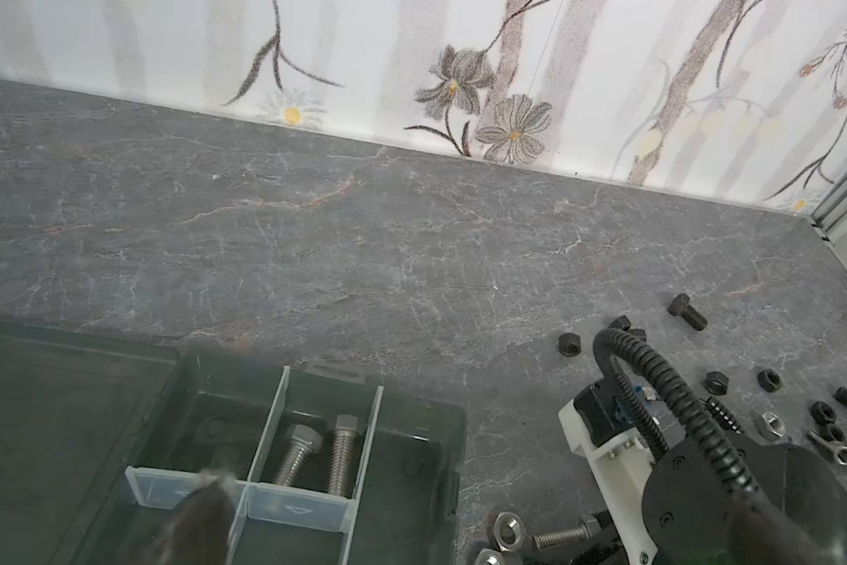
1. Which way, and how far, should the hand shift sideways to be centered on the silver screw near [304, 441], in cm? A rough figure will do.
11 to the left
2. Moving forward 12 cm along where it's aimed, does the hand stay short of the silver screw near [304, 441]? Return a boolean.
true
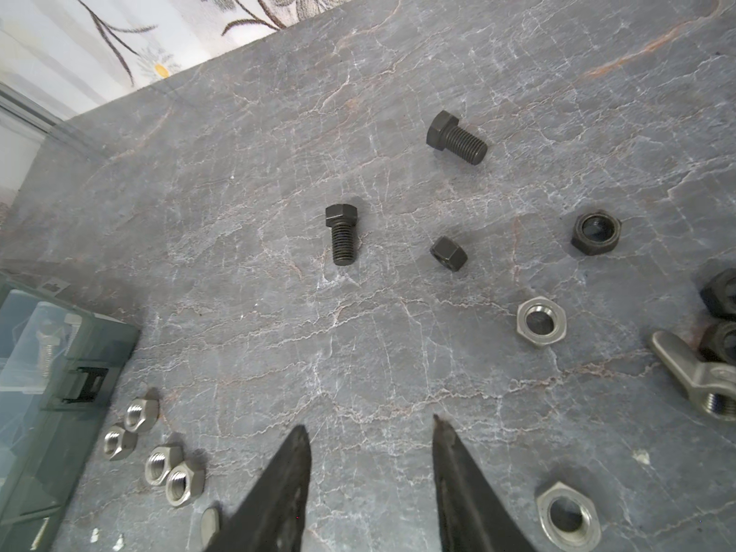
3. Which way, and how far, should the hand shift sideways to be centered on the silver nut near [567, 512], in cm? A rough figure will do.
9 to the right
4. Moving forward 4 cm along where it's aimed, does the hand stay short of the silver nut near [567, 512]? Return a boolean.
false
